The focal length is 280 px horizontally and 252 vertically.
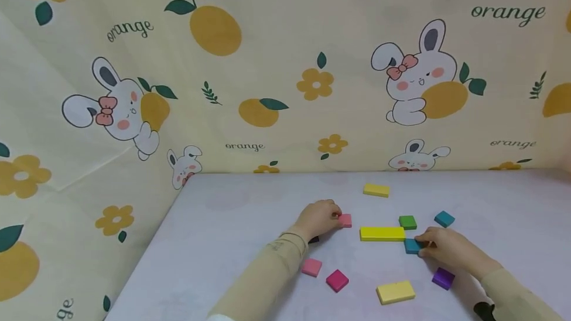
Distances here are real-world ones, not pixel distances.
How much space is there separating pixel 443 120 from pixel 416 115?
0.211ft

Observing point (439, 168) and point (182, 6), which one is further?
point (439, 168)

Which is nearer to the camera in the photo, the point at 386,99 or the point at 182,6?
the point at 182,6

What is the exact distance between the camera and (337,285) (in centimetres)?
50.9

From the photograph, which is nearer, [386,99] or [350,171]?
[386,99]

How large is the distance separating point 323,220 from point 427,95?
33.4cm

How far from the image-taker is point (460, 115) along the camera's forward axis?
1.781ft

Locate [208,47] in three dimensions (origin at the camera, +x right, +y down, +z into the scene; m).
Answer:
(-0.132, -0.219, 0.495)

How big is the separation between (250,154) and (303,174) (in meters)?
0.153

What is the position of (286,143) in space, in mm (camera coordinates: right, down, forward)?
(3, -47, 676)

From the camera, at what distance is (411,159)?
26.70 inches

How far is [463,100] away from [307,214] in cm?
39.3

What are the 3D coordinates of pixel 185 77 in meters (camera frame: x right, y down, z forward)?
(-0.195, -0.181, 0.565)

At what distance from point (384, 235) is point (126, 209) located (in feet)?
1.761

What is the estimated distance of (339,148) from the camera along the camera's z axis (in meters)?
0.665

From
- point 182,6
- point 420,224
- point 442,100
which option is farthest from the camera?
point 420,224

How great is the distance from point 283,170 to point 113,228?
0.401 metres

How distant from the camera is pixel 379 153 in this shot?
67.2cm

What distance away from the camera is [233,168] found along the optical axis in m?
0.798

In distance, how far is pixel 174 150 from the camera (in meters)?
0.731

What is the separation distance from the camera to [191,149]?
760mm

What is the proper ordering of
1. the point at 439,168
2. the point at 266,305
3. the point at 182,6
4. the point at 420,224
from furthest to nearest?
1. the point at 439,168
2. the point at 420,224
3. the point at 182,6
4. the point at 266,305

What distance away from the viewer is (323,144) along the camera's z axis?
65.6 cm
